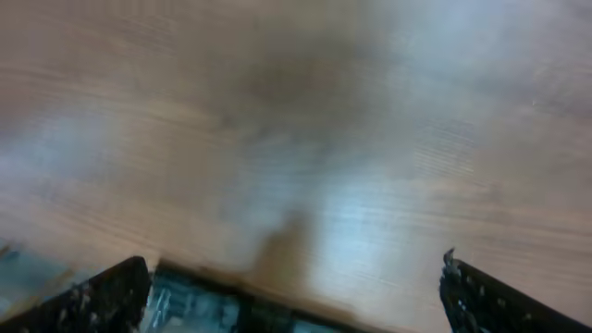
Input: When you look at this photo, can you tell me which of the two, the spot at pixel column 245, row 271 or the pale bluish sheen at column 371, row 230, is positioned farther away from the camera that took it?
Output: The spot at pixel column 245, row 271
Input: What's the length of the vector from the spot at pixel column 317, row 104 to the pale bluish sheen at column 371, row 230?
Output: 5.4 in
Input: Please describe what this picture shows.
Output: The picture is a blurred view of a brown, glossy surface with pale reflections, with dark, speckled shapes intruding at the two lower corners and an indistinct dark and teal area along the bottom edge.
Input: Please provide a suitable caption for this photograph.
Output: A blurred view of a shiny brown surface from a gripper-mounted camera.
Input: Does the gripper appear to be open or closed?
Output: The gripper appears to be open.
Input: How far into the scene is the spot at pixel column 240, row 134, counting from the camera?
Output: 11.4 in
